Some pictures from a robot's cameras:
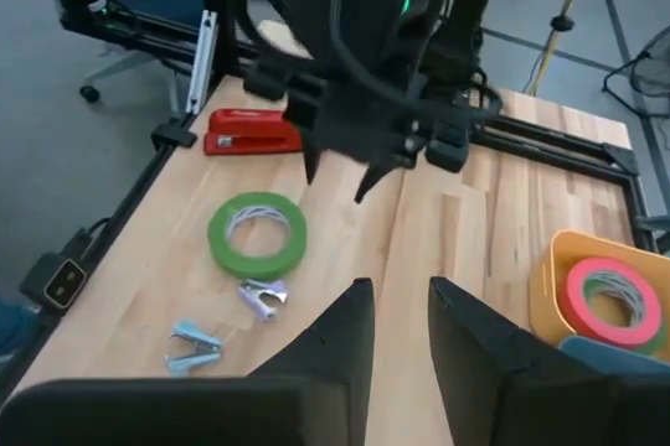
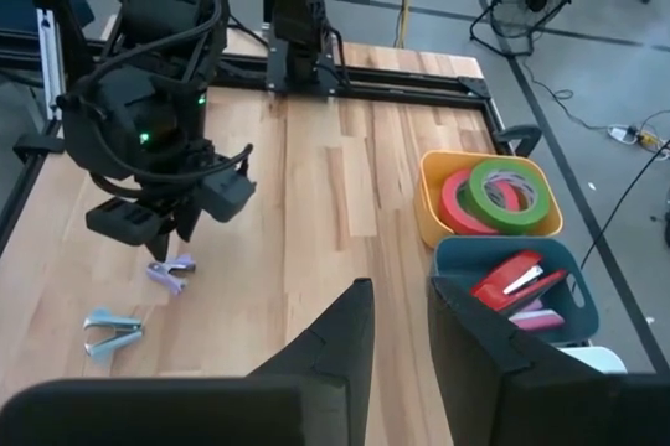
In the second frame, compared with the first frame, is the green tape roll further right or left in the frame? right
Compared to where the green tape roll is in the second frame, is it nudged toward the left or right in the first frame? left
